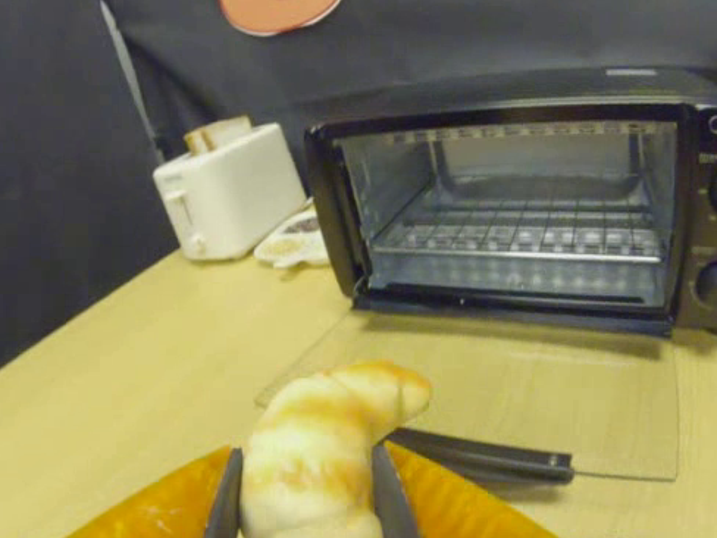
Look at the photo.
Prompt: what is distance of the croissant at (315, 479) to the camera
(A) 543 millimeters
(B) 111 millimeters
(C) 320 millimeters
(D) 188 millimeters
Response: B

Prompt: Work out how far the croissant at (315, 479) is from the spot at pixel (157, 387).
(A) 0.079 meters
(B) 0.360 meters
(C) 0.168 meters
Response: B

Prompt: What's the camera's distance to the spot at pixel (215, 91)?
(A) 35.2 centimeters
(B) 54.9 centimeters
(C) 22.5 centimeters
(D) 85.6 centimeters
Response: D

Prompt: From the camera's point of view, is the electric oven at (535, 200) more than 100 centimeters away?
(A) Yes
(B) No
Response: B

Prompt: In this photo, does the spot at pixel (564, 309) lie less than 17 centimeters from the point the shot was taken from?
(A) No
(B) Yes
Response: A

